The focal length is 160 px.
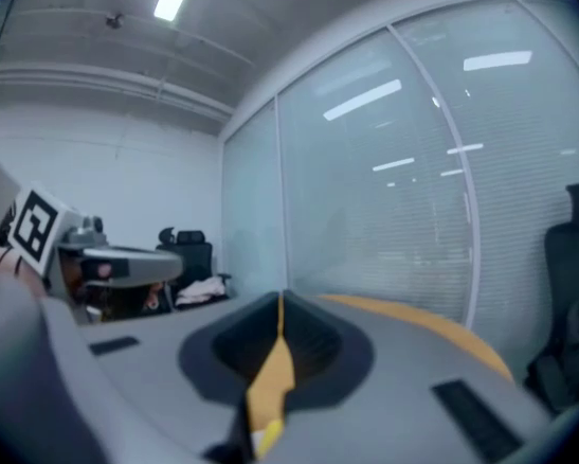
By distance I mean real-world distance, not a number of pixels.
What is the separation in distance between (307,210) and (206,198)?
1.499 meters

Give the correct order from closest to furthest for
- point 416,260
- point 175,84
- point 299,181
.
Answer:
point 416,260 < point 299,181 < point 175,84

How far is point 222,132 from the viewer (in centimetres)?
193.7

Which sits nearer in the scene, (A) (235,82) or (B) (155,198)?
(B) (155,198)

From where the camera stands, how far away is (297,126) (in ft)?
3.412

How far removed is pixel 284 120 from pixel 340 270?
1204 millimetres

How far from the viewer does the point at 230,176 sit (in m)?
1.745

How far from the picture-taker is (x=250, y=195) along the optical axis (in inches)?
57.63

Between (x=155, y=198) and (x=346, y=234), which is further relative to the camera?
(x=155, y=198)

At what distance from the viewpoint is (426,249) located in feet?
1.900

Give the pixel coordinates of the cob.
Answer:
(267, 435)

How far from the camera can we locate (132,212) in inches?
50.40

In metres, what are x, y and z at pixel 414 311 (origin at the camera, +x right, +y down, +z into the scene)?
(0.507, 0.333, 0.536)

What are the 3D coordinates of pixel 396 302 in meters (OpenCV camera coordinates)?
(0.500, 0.336, 0.657)

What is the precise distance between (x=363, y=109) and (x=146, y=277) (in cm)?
108.5

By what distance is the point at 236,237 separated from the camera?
5.422 ft

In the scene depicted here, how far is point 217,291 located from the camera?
4.897 ft

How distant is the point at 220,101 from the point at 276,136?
1.805m
